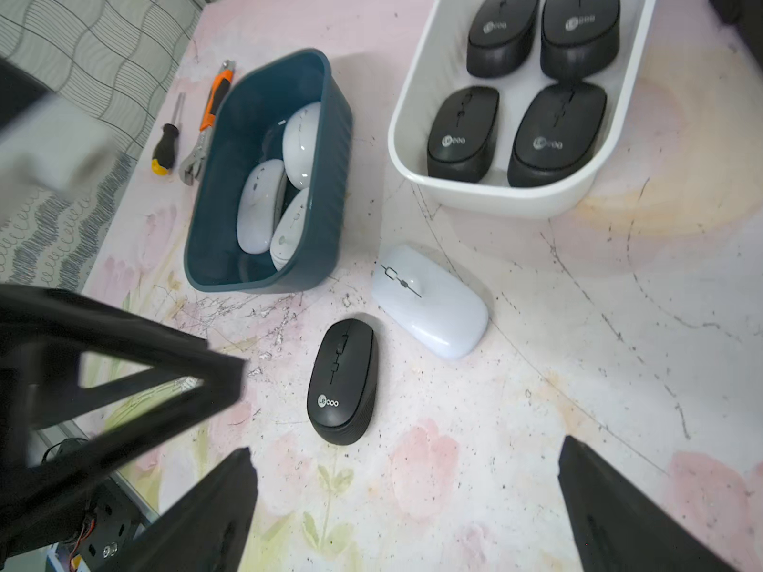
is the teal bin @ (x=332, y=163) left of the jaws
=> yes
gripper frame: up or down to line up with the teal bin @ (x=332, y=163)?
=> up
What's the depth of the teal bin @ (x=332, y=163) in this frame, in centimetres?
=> 31.9
